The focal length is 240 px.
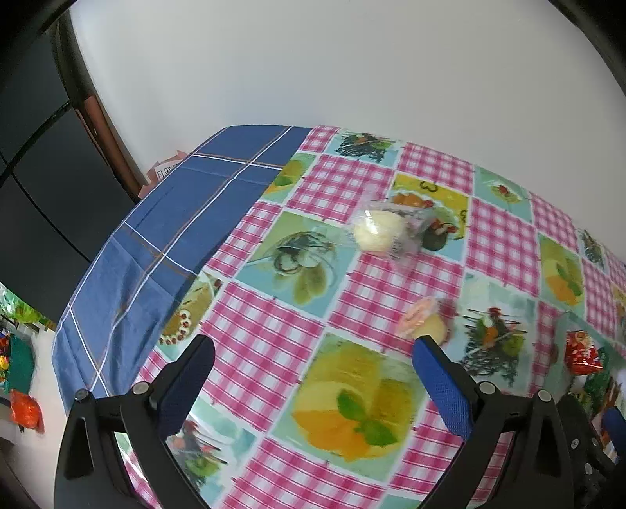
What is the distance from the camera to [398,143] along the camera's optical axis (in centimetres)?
35.0

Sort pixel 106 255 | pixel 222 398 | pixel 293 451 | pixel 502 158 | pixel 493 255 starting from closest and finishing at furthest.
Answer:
pixel 293 451, pixel 222 398, pixel 493 255, pixel 502 158, pixel 106 255

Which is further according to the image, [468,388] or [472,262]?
[472,262]

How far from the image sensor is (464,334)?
0.206 meters

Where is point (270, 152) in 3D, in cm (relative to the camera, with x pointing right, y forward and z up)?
(-8.0, 41.7, 22.4)

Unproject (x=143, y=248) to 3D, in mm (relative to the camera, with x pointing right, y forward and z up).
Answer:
(-280, 328, 35)

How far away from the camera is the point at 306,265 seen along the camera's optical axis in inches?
10.72

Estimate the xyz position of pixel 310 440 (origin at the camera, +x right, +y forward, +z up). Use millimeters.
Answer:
(-2, 176, -152)

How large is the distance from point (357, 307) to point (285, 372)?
0.095m

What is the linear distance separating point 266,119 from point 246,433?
0.583 m

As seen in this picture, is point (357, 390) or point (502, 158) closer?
point (357, 390)

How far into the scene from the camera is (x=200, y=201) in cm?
36.7

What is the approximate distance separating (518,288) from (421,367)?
235 mm

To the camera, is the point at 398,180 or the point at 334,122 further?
the point at 334,122

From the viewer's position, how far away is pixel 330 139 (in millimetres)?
376

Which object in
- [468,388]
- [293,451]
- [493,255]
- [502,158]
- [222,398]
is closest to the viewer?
[468,388]

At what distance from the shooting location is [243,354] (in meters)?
0.227

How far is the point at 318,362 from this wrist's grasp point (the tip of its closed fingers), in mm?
100

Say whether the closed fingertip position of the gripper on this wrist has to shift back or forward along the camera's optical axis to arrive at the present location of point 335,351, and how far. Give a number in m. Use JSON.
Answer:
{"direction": "forward", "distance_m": 0.088}

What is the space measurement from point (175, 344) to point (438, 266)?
315 mm

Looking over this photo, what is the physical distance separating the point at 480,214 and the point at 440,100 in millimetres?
192

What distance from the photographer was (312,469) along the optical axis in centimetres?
15.9

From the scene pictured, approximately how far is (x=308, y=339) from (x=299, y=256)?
0.099m

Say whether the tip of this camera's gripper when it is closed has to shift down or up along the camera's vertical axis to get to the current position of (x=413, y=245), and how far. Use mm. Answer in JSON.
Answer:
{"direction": "up", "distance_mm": 60}

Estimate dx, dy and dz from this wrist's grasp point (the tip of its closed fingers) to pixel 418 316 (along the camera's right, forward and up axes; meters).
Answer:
(0.094, 0.063, -0.007)

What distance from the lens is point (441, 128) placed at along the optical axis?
12.00 inches

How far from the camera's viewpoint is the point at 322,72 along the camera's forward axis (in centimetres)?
32.6
